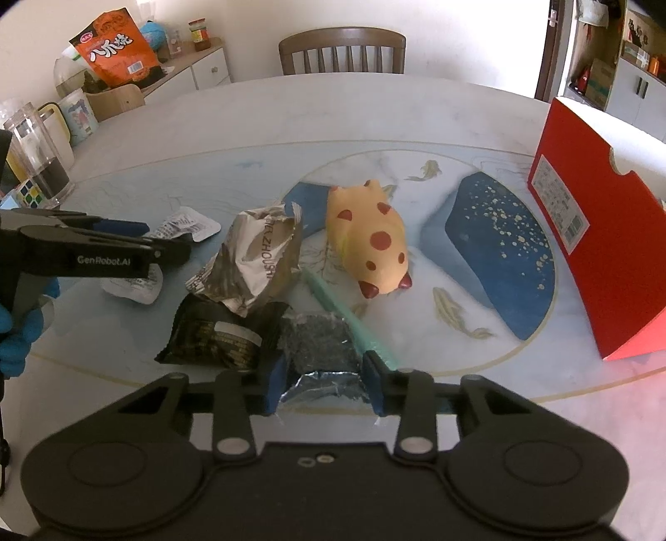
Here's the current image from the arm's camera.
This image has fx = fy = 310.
1. what is distance of the round table at x=333, y=120 to the camera
Tell me briefly.
Maybe 0.372 m.
2. Can you tell if the silver-and-black foil packet at x=321, y=357 is more than 0.28 m away from the camera?
No
3. Compare the depth of the yellow spotted pig toy at x=370, y=245 and the wooden chair at x=342, y=37. Which is farther? Tell me briefly.
The wooden chair.
